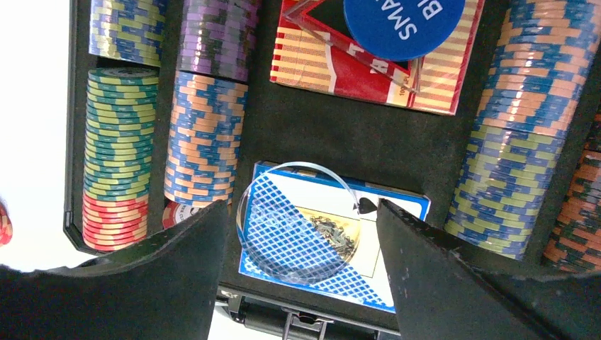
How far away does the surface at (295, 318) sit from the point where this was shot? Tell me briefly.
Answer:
Its depth is about 7.2 inches.
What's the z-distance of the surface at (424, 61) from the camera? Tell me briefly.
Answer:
It's roughly 5.4 inches from the lens.
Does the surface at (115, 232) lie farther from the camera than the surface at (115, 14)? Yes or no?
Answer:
Yes.
